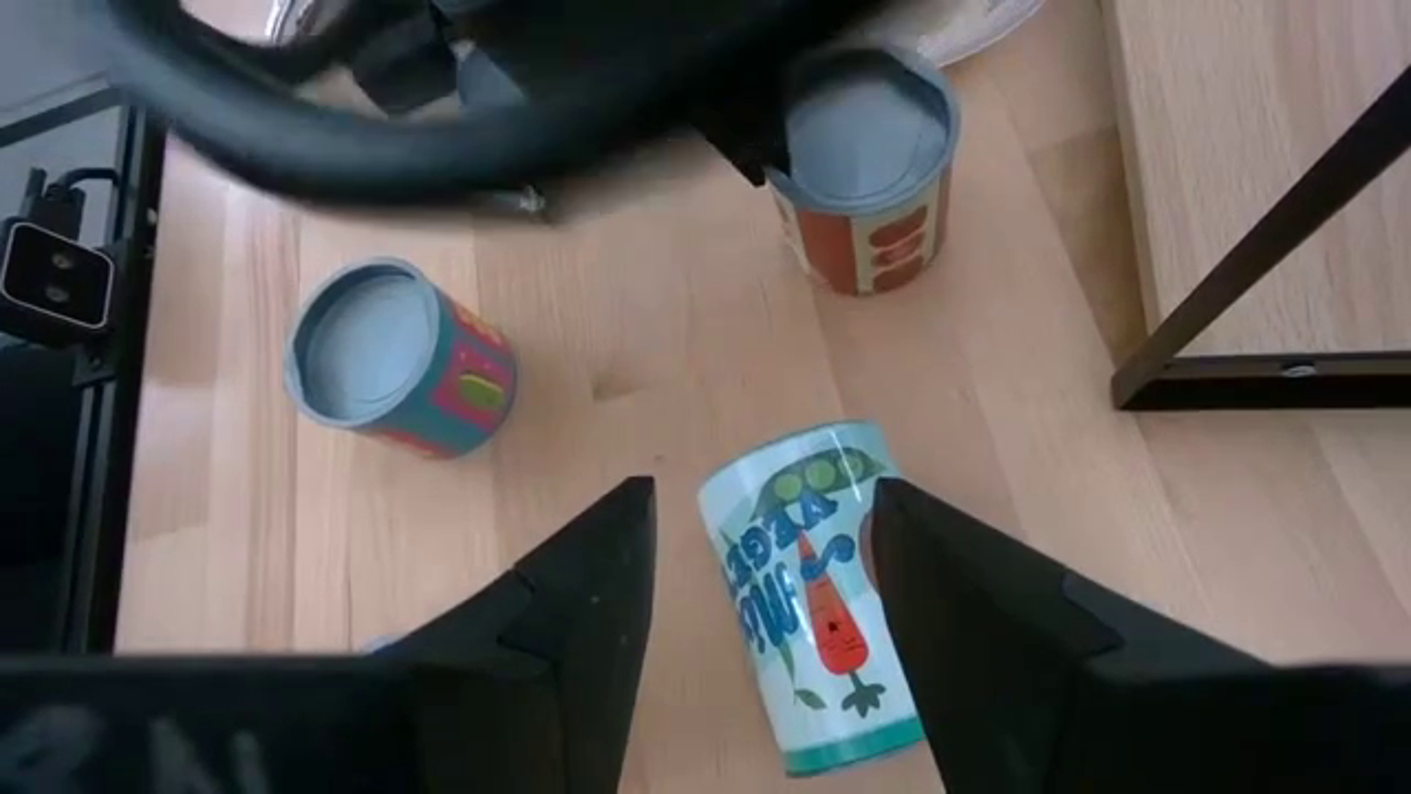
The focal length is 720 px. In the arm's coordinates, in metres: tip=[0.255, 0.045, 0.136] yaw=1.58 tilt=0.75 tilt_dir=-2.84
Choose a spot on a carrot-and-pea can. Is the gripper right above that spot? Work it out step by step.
Carrot-and-pea can: pixel (808, 596)
Going straight down, the gripper lands at: (831, 578)
Offset right in the picture ≈ -0.006 m
Offset up in the picture ≈ -0.004 m
Picture right, in the arm's axes = (cos(yaw), sin(yaw)) = (cos(1.58), sin(1.58)) = (-0.009, 1.000)
Picture up, in the arm's axes = (-sin(yaw), cos(yaw)) = (-1.000, -0.009)
Move = offset right × picture right + offset up × picture up = -0.006 × (-0.009, 1.000) + (-0.004) × (-1.000, -0.009) = (0.004, -0.006) m
Goal = tip + move = (0.255, 0.045) + (0.004, -0.006) = (0.259, 0.039) m
Length of the move = √(0.004² + (-0.006)²) = 0.007 m
Lined up (within 0.02 m)? 0.007 < 0.02, so yes
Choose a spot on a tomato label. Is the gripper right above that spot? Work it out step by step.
Tomato label: pixel (863, 210)
Going straight down, the gripper lands at: (831, 578)
Offset right in the picture ≈ 0.016 m
Offset up in the picture ≈ 0.108 m
Picture right, in the arm's axes = (cos(yaw), sin(yaw)) = (cos(1.58), sin(1.58)) = (-0.009, 1.000)
Picture up, in the arm's axes = (-sin(yaw), cos(yaw)) = (-1.000, -0.009)
Move = offset right × picture right + offset up × picture up = 0.016 × (-0.009, 1.000) + 0.108 × (-1.000, -0.009) = (-0.108, 0.015) m
Goal = tip + move = (0.255, 0.045) + (-0.108, 0.015) = (0.147, 0.060) m
Length of the move = √((-0.108)² + 0.015²) = 0.109 m
Lined up (within 0.02 m)? 0.109 ≥ 0.02, so no
